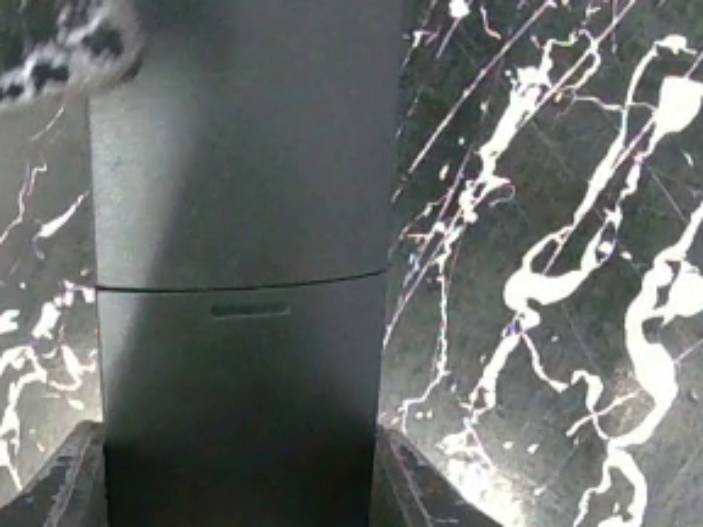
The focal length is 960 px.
<question>Under 10 in from the camera, pixel column 162, row 369? Answer in JSON.</question>
<answer>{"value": true}</answer>
<question>Let me know the depth of pixel column 218, row 457. I need it in inches. No need to be exact. Answer in JSON.</question>
<answer>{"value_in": 5}</answer>
<question>From pixel column 340, row 450, how far is pixel column 57, row 169? I need it in inches. No need to be exact. Answer in JSON.</question>
<answer>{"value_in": 11}</answer>
<question>Need depth of pixel column 455, row 23 from the camera. I need it in inches. No need to be exact. Answer in JSON.</question>
<answer>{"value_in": 14}</answer>
<question>What's the depth of pixel column 301, row 518 in this frame? I need it in inches. No need to be exact. Answer in JSON.</question>
<answer>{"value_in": 5}</answer>
<question>I wonder if pixel column 59, row 481 is further away from the camera than pixel column 57, row 169. Answer in JSON.</question>
<answer>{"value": false}</answer>
